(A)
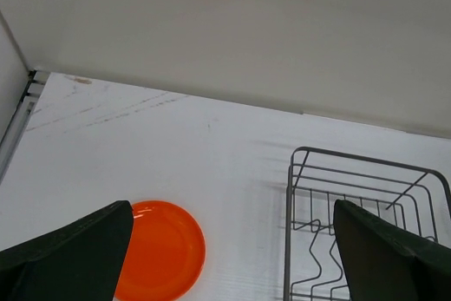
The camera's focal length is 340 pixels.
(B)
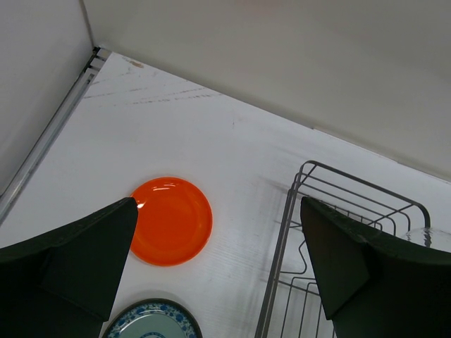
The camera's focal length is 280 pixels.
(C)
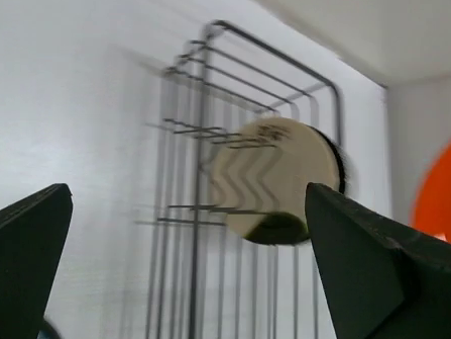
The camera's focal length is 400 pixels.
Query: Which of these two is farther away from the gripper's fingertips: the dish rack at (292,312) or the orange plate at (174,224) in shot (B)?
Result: dish rack
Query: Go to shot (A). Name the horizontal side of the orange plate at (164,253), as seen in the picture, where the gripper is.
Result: right
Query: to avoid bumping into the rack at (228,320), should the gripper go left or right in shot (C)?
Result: left
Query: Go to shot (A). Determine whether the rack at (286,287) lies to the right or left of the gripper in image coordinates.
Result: right
